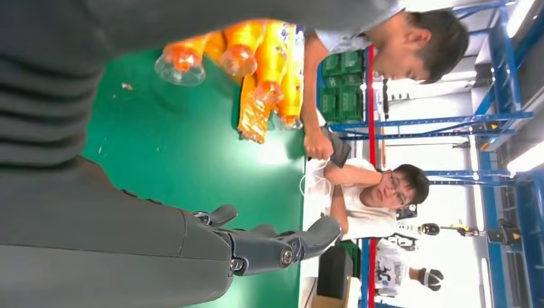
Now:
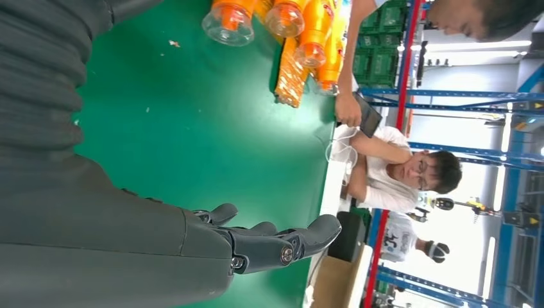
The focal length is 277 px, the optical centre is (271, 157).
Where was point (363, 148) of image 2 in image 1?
[336, 178]
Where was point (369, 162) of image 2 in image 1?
[345, 193]
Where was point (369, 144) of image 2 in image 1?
[342, 172]
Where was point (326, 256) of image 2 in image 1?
[315, 296]
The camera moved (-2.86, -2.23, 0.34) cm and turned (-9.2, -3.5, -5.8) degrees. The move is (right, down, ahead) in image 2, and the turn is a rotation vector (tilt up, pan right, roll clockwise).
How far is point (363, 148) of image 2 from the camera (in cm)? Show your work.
Same point in image 1: (336, 178)
Lens distortion: small
Corrected for the turn = (336, 178) rotated by (9.2, 3.5, 5.8) degrees = (354, 141)
Disparity in x = 354 − 363 = -9 px, too small to triangulate
Depth by eye ≈ 101.1 cm
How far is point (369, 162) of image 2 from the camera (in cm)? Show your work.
Same point in image 1: (345, 193)
Lens distortion: small
Corrected for the turn = (345, 193) rotated by (9.2, 3.5, 5.8) degrees = (361, 157)
Disparity in x = 361 − 369 = -8 px, too small to triangulate
Depth by eye ≈ 119.7 cm
